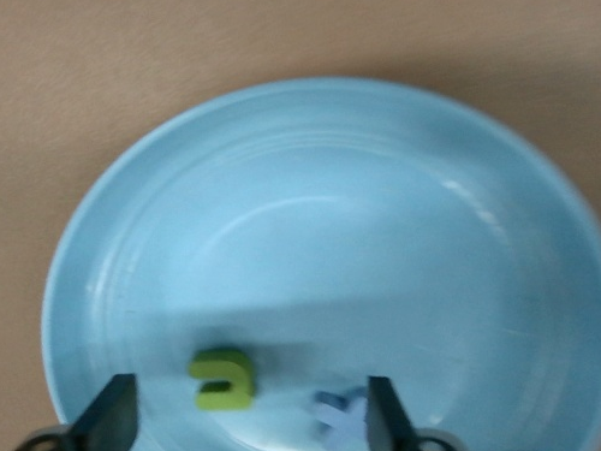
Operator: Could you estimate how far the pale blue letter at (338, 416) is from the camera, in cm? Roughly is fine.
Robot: 18 cm
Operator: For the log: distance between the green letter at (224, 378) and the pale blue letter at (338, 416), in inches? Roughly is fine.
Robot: 2 in
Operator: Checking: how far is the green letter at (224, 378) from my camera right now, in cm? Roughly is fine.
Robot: 18 cm
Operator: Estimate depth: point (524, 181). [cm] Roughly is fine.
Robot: 15 cm
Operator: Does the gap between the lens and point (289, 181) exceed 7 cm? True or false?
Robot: True
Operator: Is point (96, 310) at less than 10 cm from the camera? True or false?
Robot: False
